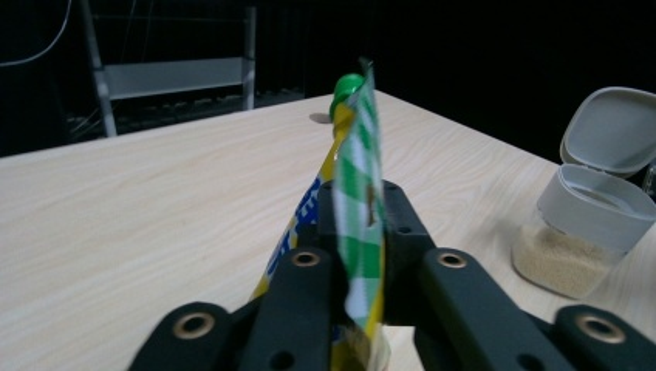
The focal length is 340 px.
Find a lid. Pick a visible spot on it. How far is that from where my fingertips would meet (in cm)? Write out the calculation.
Where the fingertips would meet: at (358, 204), depth ≈ 11.2 cm
Lid: at (608, 139), depth ≈ 32.0 cm
Forward = object depth - fingertip depth = 32.0 - 11.2 = 20.8 cm
Right of the fingertips ≈ 26.1 cm
Down from the fingertips ≈ -5.0 cm
Distance = √(forward² + right² + down²) = √(20.8² + 26.1² + (-5.0)²) = 33.7 cm
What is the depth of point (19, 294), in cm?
23.9
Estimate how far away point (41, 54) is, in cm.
104.2
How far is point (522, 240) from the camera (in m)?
0.341
